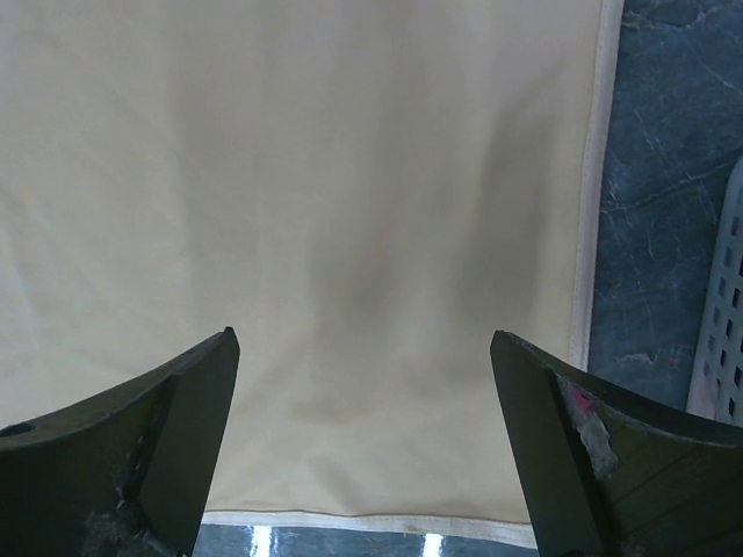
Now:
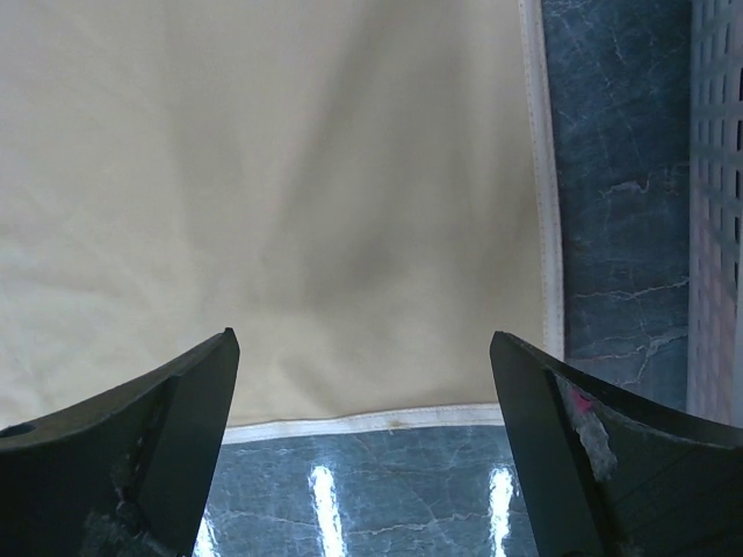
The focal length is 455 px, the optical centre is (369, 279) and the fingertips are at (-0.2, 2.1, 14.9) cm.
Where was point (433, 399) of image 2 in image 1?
[449, 510]
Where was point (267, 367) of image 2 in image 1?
[294, 464]
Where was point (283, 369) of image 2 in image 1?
[309, 468]
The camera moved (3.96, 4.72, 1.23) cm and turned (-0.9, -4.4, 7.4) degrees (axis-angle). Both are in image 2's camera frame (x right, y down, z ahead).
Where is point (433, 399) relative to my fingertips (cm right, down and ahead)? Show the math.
Match in image 1: (449, 510)
Lens distortion: small
With the camera's turn undone = (449, 510) rotated by (0.9, 4.4, -7.4) degrees = (514, 491)
Disparity in y = 491 - 399 = 92 px
Pixels from centre = 491 - 279 = 212 px
Depth = (focal length · move down - pixels from centre · move ahead) / disparity = (455 · 4.72 - 212 · 1.23) / 92 = (2147.6 - 260.76) / 92 = 1886.84 / 92 = 20.5 cm
Right of the camera = (x - centre x) · depth / focal length = (433 - 369) · 20.5 / 455 = 2.9 cm
Down from the camera = (y - centre y) · depth / focal length = (399 - 279) · 20.5 / 455 = 5.4 cm
Offset = (right, down, depth) - fingertips = (2.9, 5.4, 20.5) - (-0.2, 2.1, 14.9) = (3.1, 3.3, 5.6) cm
Between the fingers? no
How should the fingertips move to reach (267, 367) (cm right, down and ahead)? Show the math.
Match in image 1: (294, 464)
Lens distortion: small
With the camera's turn undone = (294, 464) rotated by (0.9, 4.4, -7.4) degrees = (353, 460)
Disparity in y = 460 - 367 = 93 px
Pixels from centre = 460 - 279 = 181 px
Depth = (focal length · move down - pixels from centre · move ahead) / disparity = (455 · 4.72 - 181 · 1.23) / 93 = (2147.6 - 222.63) / 93 = 1924.97 / 93 = 20.7 cm
Right of the camera = (x - centre x) · depth / focal length = (267 - 369) · 20.7 / 455 = -4.6 cm
Down from the camera = (y - centre y) · depth / focal length = (367 - 279) · 20.7 / 455 = 4.0 cm
Offset = (right, down, depth) - fingertips = (-4.6, 4.0, 20.7) - (-0.2, 2.1, 14.9) = (-4.4, 1.9, 5.8) cm
Between the fingers? no
